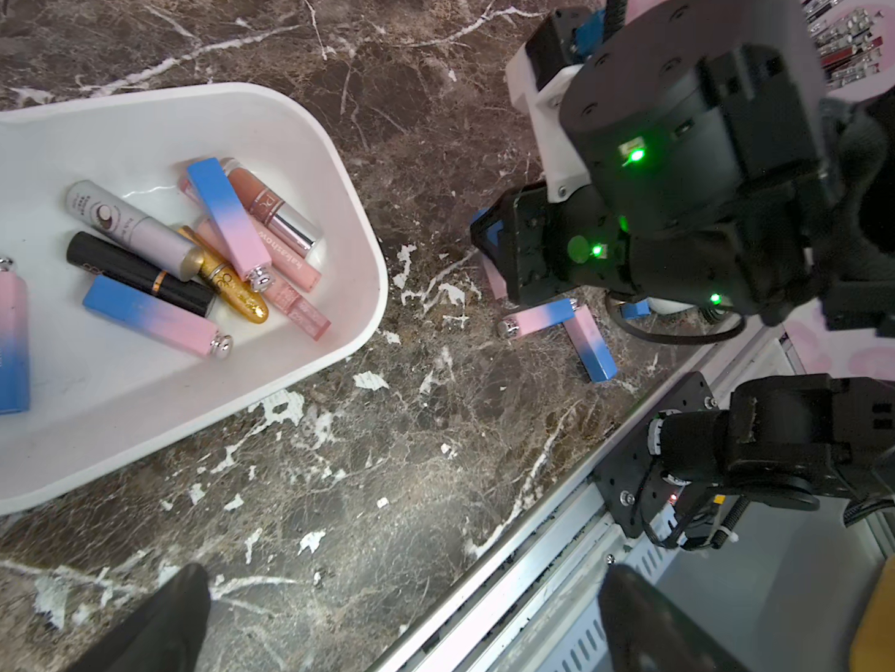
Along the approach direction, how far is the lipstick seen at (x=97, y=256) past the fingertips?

The lipstick seen at (x=97, y=256) lies ahead of the gripper tips, along the gripper axis, by 17.2cm.

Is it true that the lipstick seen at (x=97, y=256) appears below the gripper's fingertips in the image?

No.

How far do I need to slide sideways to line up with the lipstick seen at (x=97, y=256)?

Laterally, the lipstick seen at (x=97, y=256) lies away from the gripper tips by 17.6cm left.

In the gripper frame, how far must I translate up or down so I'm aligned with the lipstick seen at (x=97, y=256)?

For the arm to point straight at the lipstick seen at (x=97, y=256), its up/down shift in the gripper's own frame is 2.7cm up.

